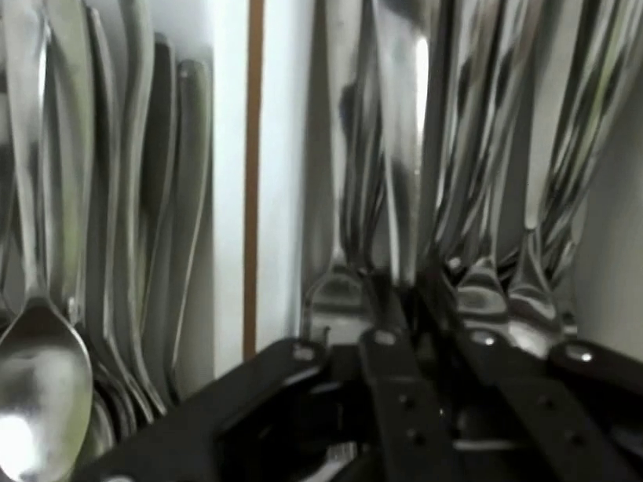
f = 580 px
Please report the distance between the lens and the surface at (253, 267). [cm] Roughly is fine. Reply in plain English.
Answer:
Somewhere near 16 cm.
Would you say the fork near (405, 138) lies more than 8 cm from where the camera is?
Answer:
Yes.
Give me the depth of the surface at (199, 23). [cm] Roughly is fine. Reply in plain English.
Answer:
It's about 18 cm away.
